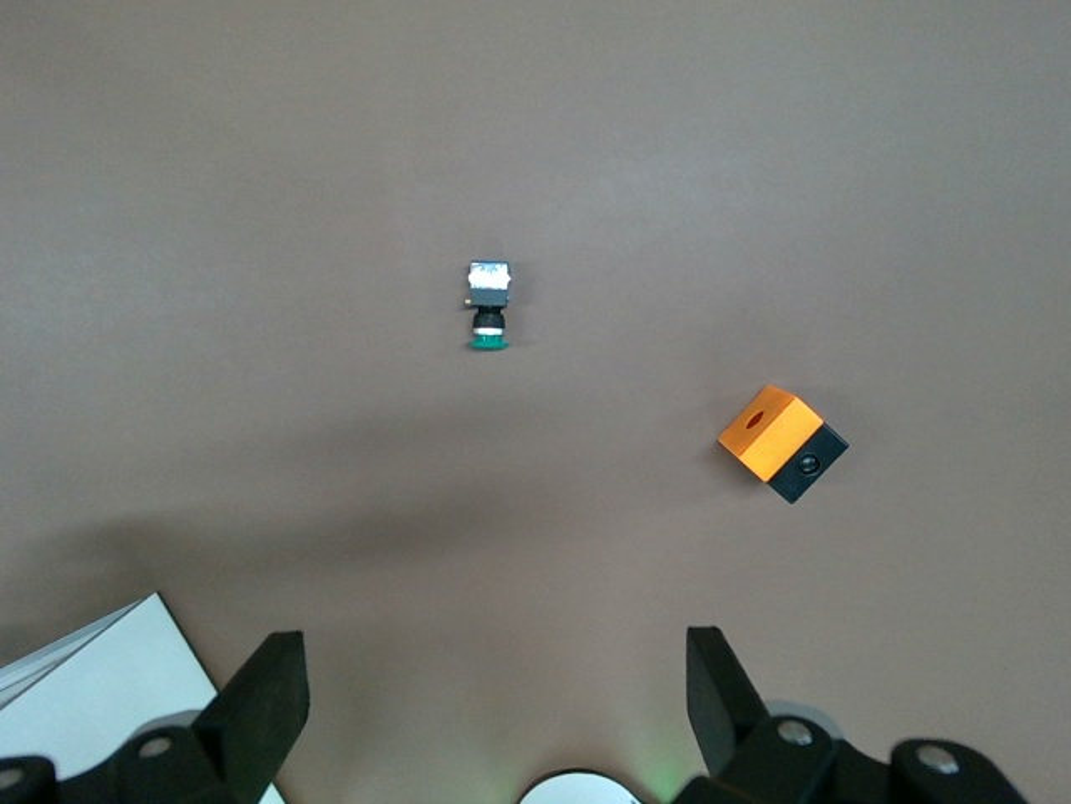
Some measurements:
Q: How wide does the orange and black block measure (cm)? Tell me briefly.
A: Approximately 9.1 cm.
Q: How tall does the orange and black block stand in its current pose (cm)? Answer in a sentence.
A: Its top is 7.6 cm up.
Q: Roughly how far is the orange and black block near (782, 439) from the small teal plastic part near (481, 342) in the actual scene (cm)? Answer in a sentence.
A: I get 27.5 cm.
